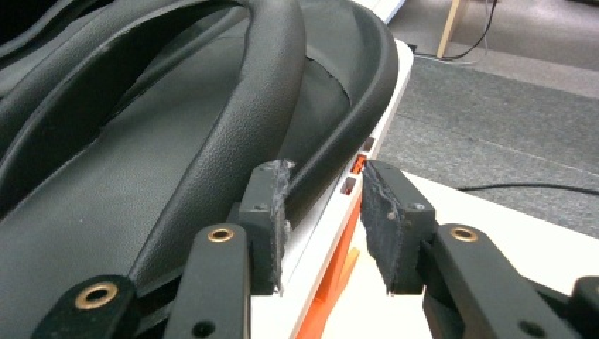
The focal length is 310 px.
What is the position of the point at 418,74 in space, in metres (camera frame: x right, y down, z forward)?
(0.531, -0.420, 1.353)

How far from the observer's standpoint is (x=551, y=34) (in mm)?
1420

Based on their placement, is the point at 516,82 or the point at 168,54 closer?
the point at 168,54

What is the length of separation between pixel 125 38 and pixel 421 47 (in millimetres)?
1537

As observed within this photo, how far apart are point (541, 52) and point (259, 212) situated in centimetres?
176.2

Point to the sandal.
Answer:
[175, 141]

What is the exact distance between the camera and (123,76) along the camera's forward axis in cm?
17.3

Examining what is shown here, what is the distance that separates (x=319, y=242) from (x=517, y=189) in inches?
44.24

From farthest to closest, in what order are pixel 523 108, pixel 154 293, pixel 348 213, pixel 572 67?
pixel 572 67
pixel 523 108
pixel 348 213
pixel 154 293

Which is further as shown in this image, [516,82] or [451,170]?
[516,82]

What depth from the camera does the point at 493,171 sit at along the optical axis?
1.050 metres

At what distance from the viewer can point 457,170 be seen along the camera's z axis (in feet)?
3.515

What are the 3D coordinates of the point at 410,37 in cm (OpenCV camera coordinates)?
(54.8, -64.8, 150.2)

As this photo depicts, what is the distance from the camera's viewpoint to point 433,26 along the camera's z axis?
1534 millimetres

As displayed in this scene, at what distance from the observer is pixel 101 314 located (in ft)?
0.168

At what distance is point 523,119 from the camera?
115.5 cm

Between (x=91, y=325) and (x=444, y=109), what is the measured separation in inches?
53.32

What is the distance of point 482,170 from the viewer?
105.9 cm
